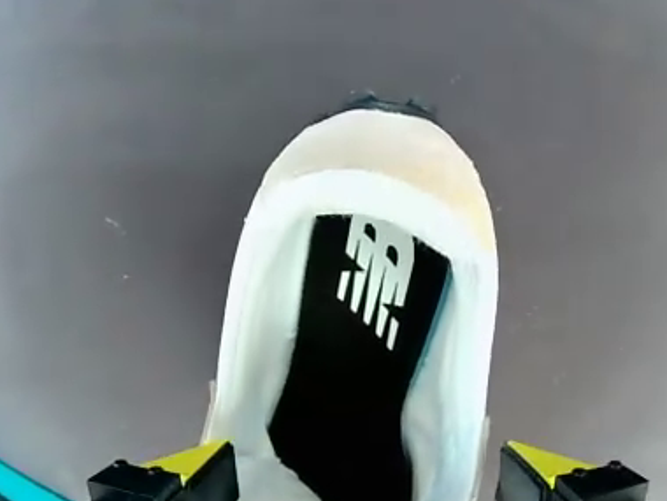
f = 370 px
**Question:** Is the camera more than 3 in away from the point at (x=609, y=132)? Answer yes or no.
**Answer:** Yes

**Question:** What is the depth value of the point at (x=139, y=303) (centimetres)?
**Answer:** 20.6 cm

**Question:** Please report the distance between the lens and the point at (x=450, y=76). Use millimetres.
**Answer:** 172 mm

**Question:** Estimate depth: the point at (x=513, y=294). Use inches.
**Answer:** 7.5 in

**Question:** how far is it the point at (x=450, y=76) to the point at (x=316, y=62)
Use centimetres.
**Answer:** 6.8 cm

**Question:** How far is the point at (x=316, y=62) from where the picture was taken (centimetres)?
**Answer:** 17.5 cm

